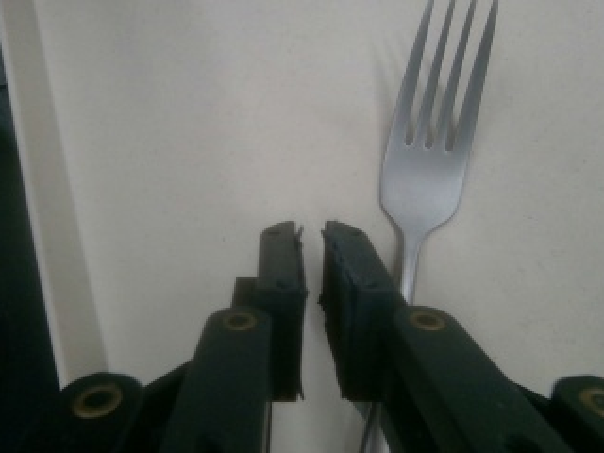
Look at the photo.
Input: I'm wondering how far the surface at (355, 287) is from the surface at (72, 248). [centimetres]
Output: 10.1 cm
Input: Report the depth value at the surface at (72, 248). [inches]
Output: 5.1 in
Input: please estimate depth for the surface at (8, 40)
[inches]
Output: 5.7 in
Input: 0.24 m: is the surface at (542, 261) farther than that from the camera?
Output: nope
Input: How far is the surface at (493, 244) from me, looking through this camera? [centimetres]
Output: 12.1 cm
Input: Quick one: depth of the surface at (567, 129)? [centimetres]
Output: 12.7 cm
